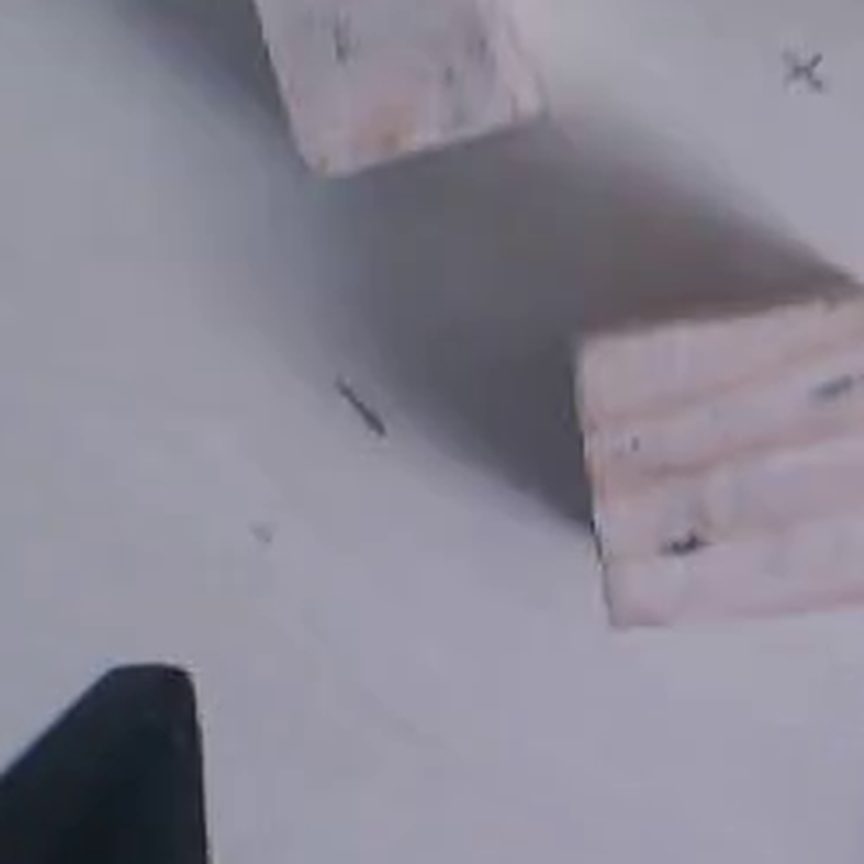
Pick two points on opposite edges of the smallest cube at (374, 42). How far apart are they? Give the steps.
True span ≈ 4.0 cm
Endpoints: (278, 70), (510, 3)
Span in pixels = √((510 − 278)² + (70 − 3)²) = 241 px
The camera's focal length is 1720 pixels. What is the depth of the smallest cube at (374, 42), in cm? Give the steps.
Depth = focal length × true span / span in pixels = 1720 × 4.0 / 241 = 28.5 cm
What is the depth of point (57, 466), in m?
0.342
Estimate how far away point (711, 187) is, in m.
0.318
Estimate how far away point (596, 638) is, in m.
0.327
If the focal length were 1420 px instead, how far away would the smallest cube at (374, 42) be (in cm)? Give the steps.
Depth = focal length × true span / span in pixels = 1420 × 4.0 / 241 = 23.6 cm
